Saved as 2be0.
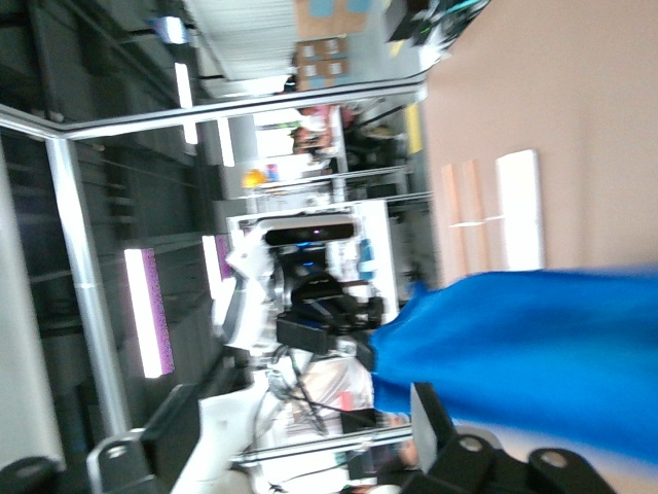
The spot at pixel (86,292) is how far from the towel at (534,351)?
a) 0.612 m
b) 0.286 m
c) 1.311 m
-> c
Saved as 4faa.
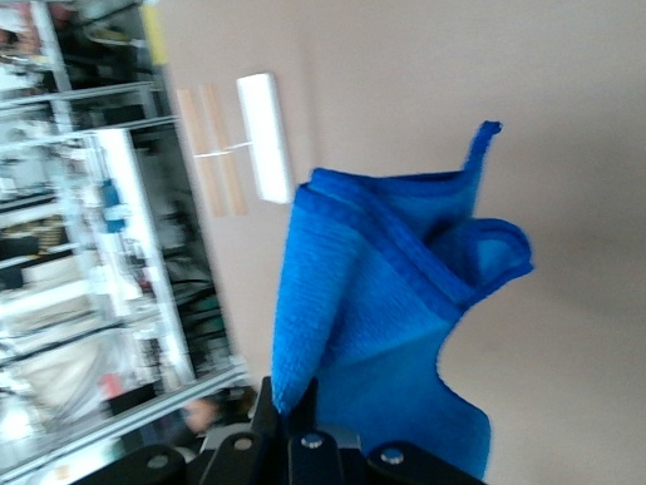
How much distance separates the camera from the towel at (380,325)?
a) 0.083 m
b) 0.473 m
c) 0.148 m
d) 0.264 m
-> c
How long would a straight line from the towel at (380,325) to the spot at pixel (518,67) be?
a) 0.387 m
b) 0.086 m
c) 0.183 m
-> a
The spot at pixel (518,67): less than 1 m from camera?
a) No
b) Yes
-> b
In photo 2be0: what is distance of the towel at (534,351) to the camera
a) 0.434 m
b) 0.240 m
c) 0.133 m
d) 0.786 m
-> b
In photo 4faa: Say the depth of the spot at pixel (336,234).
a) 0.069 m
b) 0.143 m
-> b
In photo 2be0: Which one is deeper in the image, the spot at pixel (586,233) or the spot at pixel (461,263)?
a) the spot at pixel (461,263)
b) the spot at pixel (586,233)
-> a
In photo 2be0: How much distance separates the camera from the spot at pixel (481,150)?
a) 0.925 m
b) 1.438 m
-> a
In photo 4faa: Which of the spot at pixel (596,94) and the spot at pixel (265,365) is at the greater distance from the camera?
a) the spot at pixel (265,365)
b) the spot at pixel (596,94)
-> a
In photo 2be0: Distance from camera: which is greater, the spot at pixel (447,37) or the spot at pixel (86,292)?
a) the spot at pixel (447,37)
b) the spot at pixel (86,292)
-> b
